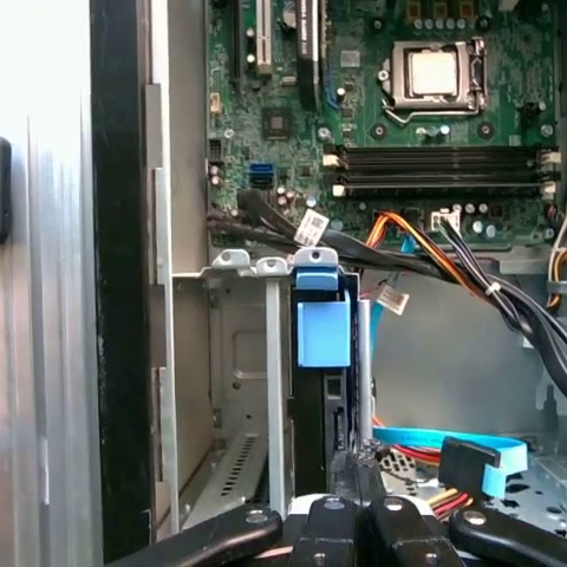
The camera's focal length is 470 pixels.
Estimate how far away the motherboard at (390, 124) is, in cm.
33.0
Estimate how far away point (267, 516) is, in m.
0.105
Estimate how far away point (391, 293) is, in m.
0.289
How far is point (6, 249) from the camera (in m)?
0.344
